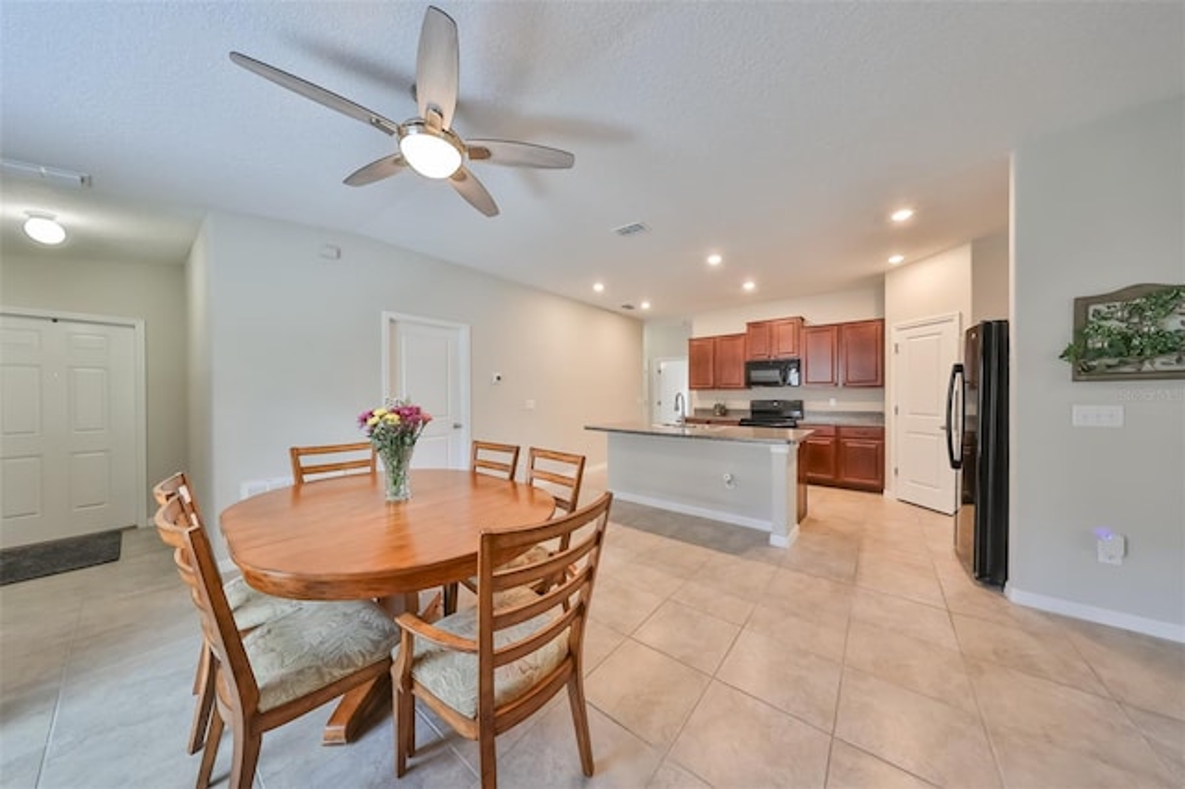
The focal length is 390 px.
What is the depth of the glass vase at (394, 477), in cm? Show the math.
Opposite edges: (395, 445), (395, 502)
True size ~ 26.3 cm
Size in the image = 502 - 445 = 57 px
Depth = focal length * true size / size in the image = 390 * 26.3 / 57 = 179.9 cm
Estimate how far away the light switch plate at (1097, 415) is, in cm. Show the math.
Opposite edges: (1071, 416), (1124, 416)
True size ~ 28.4 cm
Size in the image = 1124 - 1071 = 53 px
Depth = focal length * true size / size in the image = 390 * 28.4 / 53 = 209.0 cm
